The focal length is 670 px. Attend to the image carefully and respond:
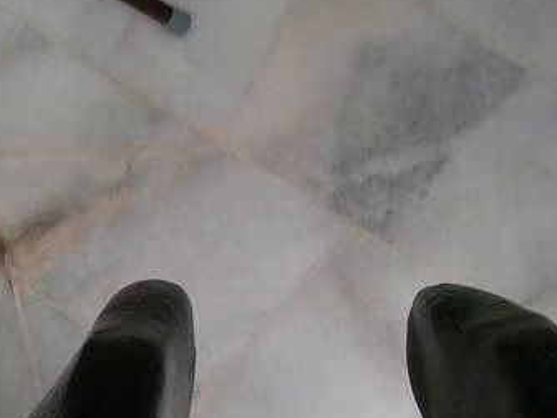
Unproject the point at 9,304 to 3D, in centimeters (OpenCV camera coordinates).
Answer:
(-27.5, 9.7, 65.4)

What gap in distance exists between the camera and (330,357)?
676 mm

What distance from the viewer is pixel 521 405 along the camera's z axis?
6.8 cm

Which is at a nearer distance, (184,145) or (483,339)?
(483,339)

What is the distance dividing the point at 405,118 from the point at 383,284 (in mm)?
175

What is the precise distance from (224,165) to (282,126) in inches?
2.86

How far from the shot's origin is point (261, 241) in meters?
0.691

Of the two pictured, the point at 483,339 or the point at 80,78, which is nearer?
the point at 483,339

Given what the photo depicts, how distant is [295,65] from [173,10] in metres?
0.140

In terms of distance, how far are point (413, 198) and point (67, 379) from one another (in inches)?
26.31

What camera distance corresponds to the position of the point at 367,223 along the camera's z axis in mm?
706

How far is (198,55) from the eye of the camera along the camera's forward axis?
717mm

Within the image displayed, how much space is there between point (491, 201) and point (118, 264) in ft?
1.278

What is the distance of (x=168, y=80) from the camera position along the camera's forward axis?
710 millimetres

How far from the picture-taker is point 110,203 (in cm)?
68.2

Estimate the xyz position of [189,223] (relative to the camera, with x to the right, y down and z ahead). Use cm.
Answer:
(-9.2, 1.5, 68.7)

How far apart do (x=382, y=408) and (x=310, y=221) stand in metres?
0.200

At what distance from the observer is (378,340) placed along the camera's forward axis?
68.4cm

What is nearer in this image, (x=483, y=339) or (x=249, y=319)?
(x=483, y=339)

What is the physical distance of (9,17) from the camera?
70.6 centimetres

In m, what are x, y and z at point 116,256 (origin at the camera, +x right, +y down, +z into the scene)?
(-0.166, 0.048, 0.674)
